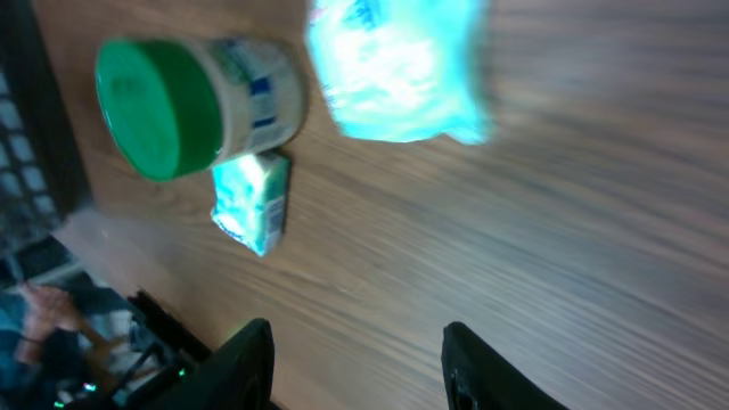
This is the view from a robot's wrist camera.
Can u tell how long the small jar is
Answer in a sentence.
I'd put the small jar at 10.2cm.
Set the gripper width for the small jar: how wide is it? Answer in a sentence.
I'd estimate 6.1cm.
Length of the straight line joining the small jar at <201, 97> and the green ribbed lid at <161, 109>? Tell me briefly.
1.7cm or so.
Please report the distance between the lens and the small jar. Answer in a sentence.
Its depth is about 16.4cm.
